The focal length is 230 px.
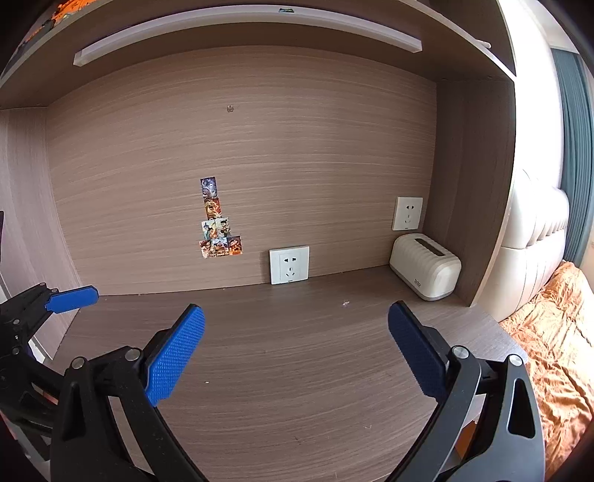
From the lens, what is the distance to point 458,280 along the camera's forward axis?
0.43 meters

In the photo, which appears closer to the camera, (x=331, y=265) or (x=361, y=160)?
(x=361, y=160)

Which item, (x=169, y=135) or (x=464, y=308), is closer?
(x=169, y=135)

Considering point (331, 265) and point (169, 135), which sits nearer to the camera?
point (169, 135)

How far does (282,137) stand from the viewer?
1.245 feet

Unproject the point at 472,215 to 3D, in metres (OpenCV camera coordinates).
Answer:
(0.381, -0.061, 0.384)

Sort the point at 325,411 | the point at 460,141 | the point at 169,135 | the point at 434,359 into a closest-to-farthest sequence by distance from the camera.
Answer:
the point at 434,359
the point at 325,411
the point at 169,135
the point at 460,141

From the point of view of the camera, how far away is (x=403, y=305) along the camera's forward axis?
0.10 metres

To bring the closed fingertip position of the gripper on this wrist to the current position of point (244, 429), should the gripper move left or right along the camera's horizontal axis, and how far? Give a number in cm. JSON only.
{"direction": "left", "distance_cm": 6.7}

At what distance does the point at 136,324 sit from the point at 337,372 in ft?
1.27

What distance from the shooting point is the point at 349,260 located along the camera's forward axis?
0.54 meters

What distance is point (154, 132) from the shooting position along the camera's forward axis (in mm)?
314

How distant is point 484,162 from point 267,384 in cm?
56.3

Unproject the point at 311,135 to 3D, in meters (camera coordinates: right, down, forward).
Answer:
(0.028, -0.200, 0.389)

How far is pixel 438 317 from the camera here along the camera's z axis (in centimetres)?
38.4

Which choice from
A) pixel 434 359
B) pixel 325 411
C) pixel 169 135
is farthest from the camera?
pixel 169 135

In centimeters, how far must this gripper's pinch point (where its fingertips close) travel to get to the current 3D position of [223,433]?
23.8

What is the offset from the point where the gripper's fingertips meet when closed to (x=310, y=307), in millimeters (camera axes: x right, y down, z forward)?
(28, 89, 307)

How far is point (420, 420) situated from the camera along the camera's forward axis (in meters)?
0.20

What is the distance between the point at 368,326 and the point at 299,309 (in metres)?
0.14

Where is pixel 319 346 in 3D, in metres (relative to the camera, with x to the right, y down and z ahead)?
(0.038, 0.169, 0.348)

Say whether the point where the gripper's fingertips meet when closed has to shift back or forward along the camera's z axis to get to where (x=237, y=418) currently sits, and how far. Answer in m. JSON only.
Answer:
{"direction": "forward", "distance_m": 0.098}

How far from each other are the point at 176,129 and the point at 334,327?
45.3 cm

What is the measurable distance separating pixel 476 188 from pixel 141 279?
29.98 inches

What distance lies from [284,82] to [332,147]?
0.16 metres

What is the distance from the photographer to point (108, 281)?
405 mm

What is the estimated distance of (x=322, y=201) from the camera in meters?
0.45
